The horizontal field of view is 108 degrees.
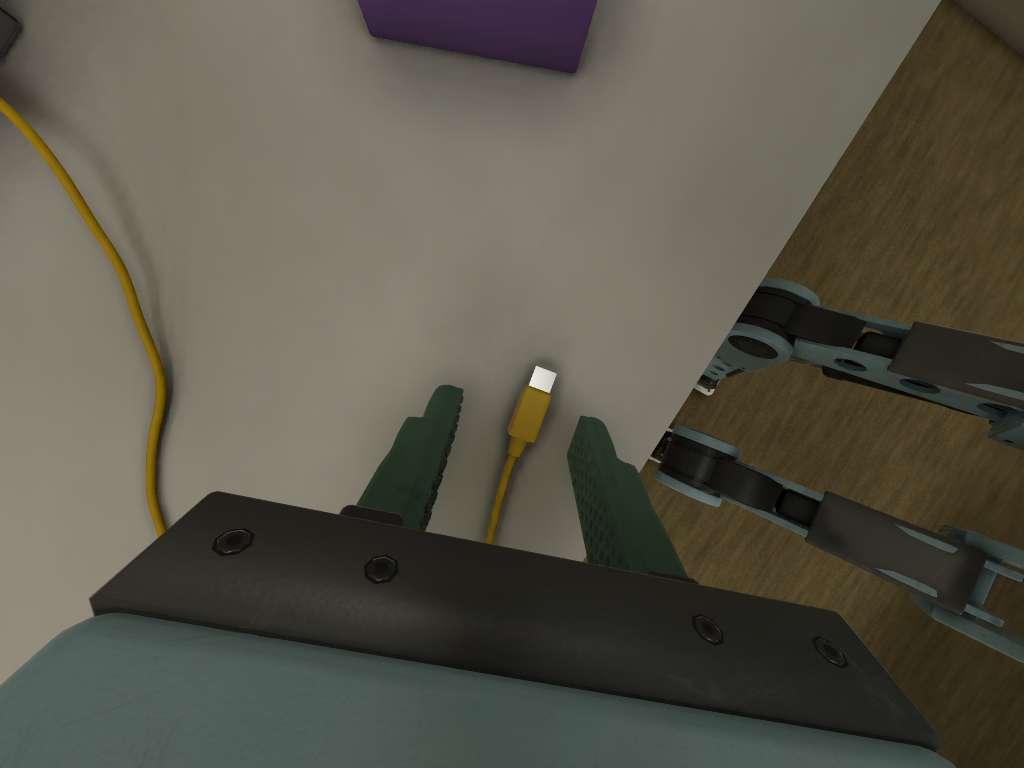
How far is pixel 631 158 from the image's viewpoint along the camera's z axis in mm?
207

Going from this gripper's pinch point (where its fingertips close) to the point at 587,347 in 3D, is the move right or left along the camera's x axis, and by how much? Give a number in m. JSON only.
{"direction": "right", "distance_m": 0.040}

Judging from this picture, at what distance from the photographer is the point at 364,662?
0.043m

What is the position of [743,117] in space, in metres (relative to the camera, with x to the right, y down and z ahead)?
(0.129, -0.149, 0.209)

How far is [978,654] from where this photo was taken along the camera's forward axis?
3.517 feet

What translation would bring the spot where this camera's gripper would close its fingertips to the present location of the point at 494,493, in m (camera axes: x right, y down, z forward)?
(-0.012, 0.046, 0.059)

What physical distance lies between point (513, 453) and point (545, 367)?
0.049m

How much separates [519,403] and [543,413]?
0.045 feet

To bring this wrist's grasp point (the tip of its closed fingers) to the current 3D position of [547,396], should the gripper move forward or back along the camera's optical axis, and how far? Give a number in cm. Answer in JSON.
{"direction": "forward", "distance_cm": 4.5}

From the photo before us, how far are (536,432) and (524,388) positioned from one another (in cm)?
2.4

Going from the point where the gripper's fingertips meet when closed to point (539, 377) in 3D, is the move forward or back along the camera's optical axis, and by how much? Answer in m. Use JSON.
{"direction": "forward", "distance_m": 0.047}

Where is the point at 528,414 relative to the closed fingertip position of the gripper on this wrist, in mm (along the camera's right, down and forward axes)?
(7, 0, 45)

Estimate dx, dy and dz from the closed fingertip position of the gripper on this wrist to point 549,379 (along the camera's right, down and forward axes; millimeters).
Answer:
(18, -18, 47)

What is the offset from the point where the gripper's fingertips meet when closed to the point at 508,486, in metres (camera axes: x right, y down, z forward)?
(-0.004, 0.042, 0.059)

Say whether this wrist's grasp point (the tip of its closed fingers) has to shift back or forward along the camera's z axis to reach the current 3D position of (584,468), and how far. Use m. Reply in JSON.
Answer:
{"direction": "back", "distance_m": 0.024}

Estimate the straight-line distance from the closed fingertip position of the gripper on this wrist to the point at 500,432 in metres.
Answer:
0.060

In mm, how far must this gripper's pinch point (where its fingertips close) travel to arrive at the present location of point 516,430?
46

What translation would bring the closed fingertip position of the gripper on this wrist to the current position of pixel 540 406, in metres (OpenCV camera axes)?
(0.013, -0.004, 0.045)

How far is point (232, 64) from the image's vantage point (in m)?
0.193

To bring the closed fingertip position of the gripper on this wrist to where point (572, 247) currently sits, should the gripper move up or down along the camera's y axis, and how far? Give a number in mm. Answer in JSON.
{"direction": "up", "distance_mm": 91}
